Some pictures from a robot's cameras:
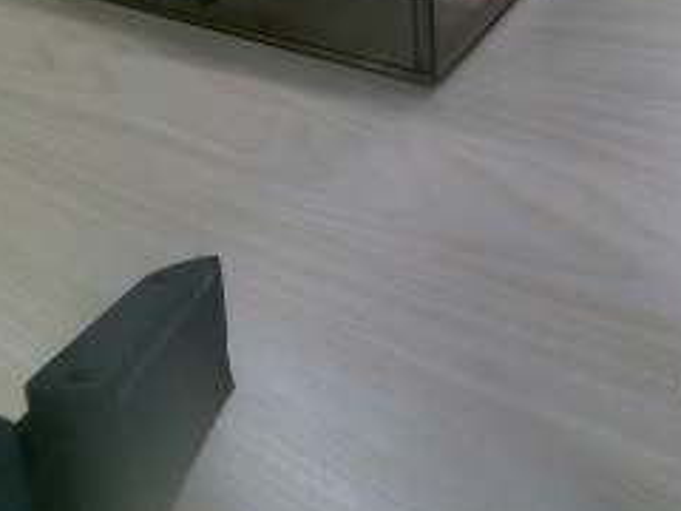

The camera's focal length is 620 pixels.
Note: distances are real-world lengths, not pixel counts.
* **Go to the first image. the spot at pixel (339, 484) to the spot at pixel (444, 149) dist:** 11.0 centimetres
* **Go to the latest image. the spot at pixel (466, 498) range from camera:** 12.0 centimetres
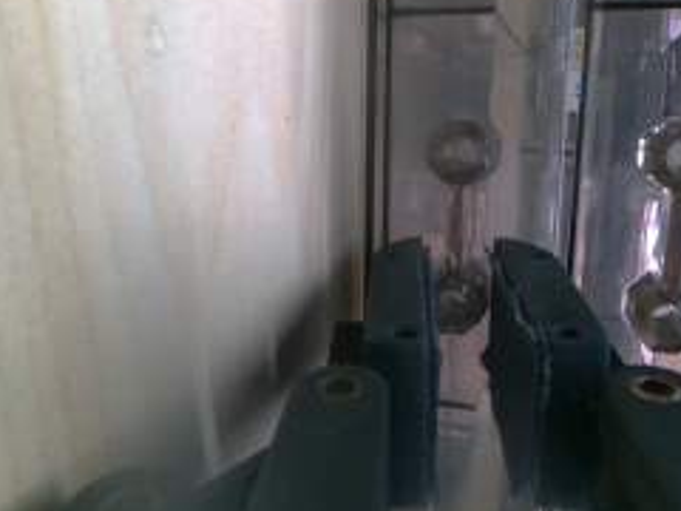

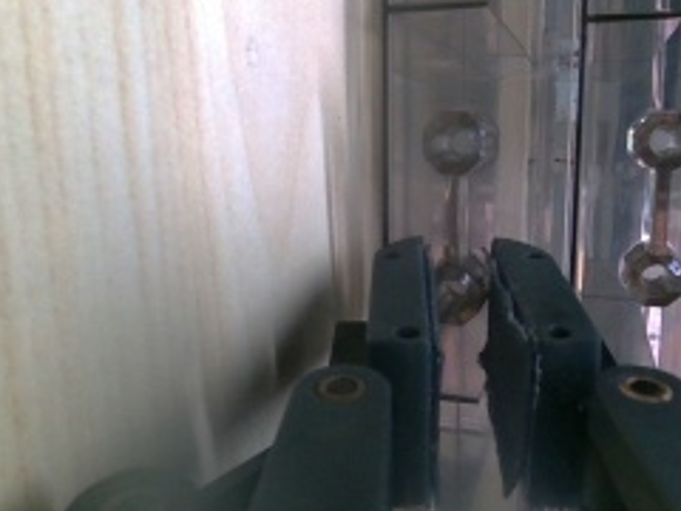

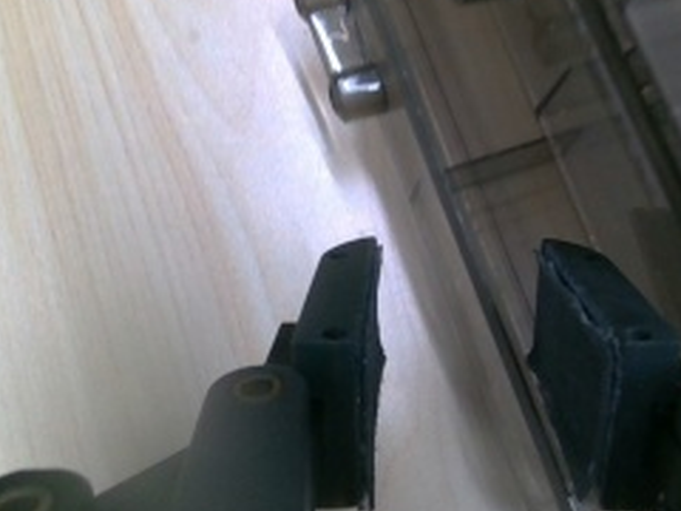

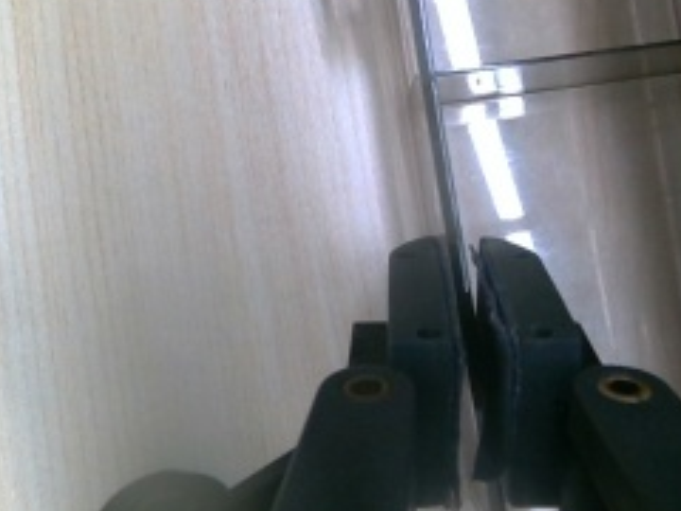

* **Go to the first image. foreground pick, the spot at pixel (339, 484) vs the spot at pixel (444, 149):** the spot at pixel (339, 484)
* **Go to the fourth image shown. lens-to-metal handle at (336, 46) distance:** 13.8 centimetres
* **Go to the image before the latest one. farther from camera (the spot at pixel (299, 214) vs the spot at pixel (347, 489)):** the spot at pixel (299, 214)
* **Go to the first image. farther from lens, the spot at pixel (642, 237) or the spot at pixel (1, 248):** the spot at pixel (1, 248)
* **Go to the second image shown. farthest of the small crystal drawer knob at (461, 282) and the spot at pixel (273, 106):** the small crystal drawer knob at (461, 282)
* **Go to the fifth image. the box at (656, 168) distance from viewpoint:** 11.9 centimetres
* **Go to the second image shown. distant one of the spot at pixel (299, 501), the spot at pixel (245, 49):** the spot at pixel (245, 49)
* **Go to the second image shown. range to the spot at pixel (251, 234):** 8.1 centimetres
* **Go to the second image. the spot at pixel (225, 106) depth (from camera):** 7.2 centimetres
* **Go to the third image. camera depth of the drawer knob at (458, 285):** 10.3 centimetres
